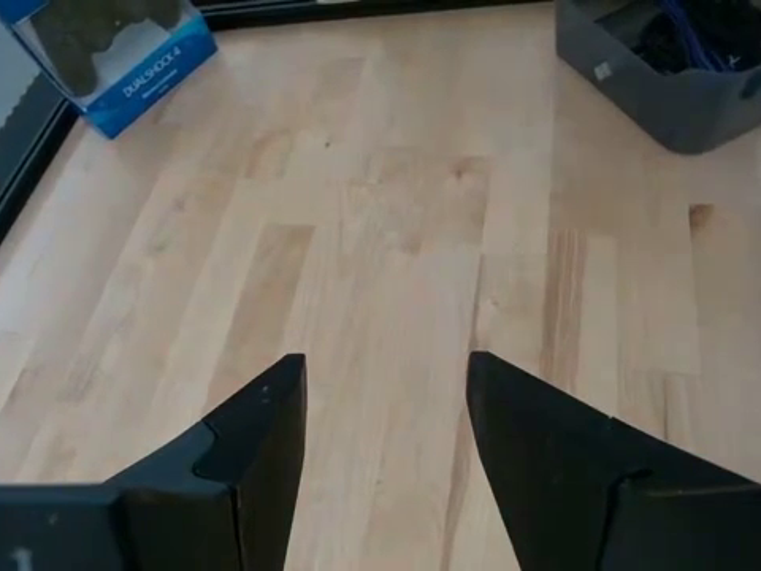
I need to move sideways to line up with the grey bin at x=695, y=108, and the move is 23.5 cm to the right.
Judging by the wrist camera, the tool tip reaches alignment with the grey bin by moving up.
